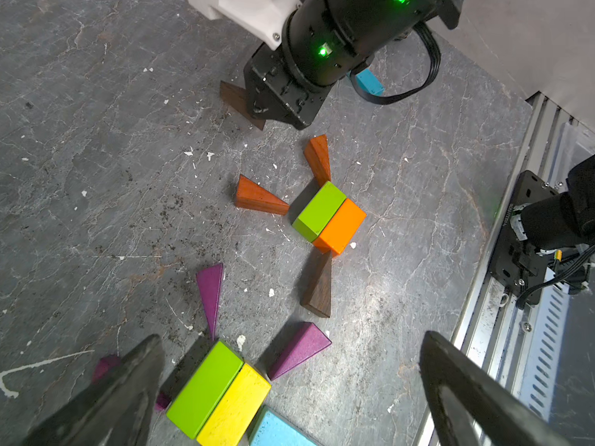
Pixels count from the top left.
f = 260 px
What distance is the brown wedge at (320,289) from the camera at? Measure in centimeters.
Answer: 25.7 cm
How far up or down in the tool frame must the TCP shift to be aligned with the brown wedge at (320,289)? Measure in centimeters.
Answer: down: 9.8 cm
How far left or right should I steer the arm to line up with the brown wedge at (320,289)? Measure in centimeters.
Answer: right: 2.8 cm
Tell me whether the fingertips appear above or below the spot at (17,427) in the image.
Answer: above
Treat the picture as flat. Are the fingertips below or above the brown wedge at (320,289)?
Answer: below
